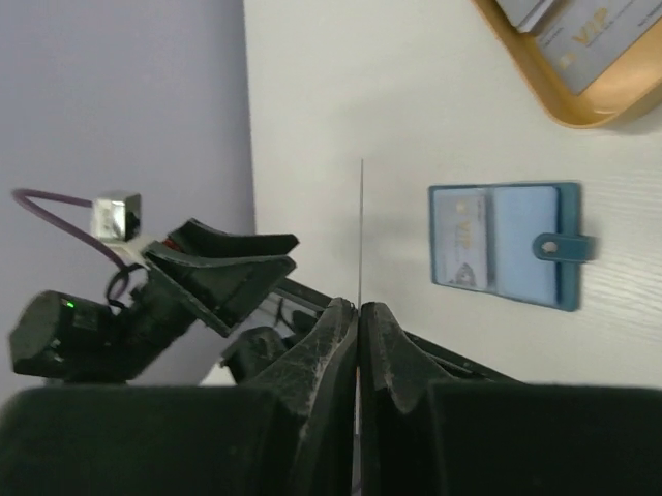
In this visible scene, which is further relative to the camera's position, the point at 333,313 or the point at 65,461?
the point at 333,313

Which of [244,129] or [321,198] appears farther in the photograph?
[244,129]

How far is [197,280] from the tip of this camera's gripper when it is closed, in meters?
0.274

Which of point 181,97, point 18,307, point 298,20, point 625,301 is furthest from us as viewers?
point 181,97

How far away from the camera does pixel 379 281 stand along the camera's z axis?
55.6cm

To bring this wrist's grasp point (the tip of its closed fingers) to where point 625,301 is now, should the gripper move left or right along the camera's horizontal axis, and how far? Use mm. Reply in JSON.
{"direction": "right", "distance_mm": 208}

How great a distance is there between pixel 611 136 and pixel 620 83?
0.037 meters

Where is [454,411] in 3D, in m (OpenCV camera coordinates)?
(0.009, 0.012, 0.032)

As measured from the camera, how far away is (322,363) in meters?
0.084

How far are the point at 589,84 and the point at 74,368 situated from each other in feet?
1.545

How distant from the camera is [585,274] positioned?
0.334 metres

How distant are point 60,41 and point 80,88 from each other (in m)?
0.067

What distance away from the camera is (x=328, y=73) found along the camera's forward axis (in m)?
0.585

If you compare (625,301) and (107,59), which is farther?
(107,59)

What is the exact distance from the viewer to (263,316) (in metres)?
0.701

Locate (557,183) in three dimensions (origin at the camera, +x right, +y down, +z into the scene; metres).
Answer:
(0.179, -0.051, 0.339)

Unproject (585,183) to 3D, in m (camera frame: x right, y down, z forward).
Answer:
(0.195, -0.049, 0.324)

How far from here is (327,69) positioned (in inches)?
22.96

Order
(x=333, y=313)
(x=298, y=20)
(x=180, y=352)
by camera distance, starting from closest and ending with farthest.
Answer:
1. (x=333, y=313)
2. (x=298, y=20)
3. (x=180, y=352)

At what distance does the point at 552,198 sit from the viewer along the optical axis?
13.22 inches

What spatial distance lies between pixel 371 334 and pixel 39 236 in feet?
2.490

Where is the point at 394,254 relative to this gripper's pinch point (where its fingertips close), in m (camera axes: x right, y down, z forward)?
(0.066, -0.010, 0.374)

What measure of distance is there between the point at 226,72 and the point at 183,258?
1.802 ft

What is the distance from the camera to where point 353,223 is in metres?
0.583

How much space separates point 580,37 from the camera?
31.1 cm

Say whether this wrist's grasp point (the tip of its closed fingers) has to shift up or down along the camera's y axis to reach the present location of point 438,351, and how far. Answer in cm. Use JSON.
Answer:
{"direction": "down", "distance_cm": 9.7}

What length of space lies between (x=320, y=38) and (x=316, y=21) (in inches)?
1.01
